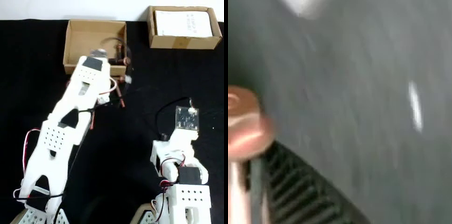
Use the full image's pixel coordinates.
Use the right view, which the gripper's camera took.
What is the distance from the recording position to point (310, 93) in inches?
4.65

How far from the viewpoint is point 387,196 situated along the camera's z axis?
0.139m

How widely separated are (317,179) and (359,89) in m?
0.025

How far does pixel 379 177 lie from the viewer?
0.135m

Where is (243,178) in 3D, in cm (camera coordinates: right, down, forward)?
(-2.4, 1.6, 11.7)

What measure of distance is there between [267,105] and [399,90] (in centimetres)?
3.3

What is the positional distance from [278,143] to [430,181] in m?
0.044

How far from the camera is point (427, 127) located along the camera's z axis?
127mm

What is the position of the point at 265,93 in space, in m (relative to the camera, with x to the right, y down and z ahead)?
(-0.018, -0.005, 0.117)

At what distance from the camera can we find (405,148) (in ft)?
0.427

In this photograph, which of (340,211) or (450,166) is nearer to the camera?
(340,211)

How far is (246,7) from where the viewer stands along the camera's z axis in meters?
0.104

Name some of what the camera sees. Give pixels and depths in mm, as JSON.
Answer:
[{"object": "copper hex bolt", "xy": [228, 123], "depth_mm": 105}]

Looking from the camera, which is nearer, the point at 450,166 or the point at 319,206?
the point at 319,206

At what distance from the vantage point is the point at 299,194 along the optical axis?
0.106 m

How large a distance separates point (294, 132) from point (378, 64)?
2.8 cm

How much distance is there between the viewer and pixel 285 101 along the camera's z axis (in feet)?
0.390
